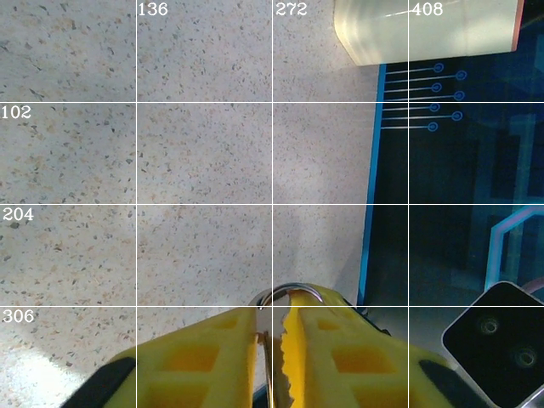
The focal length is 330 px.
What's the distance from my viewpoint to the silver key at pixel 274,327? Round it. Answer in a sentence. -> Looking through the camera, the silver key at pixel 274,327 is about 4 inches away.
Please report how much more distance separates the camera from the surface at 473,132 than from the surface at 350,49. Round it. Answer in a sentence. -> Behind the surface at 350,49, at a greater camera distance, sits the surface at 473,132, by 4 inches.
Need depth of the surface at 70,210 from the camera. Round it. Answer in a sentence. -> The camera depth at the surface at 70,210 is 7 inches.
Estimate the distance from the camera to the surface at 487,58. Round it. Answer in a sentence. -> The range from the camera to the surface at 487,58 is 22 inches.
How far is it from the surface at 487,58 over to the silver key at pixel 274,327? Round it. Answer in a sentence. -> The distance from the surface at 487,58 to the silver key at pixel 274,327 is 26 inches.
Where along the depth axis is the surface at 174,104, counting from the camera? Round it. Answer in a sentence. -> The z-distance from the camera to the surface at 174,104 is 9 inches.
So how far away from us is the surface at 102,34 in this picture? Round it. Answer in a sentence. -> The surface at 102,34 has a depth from the camera of 7 inches.
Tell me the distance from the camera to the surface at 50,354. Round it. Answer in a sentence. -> Along the camera's viewing axis, the surface at 50,354 is 7 inches out.
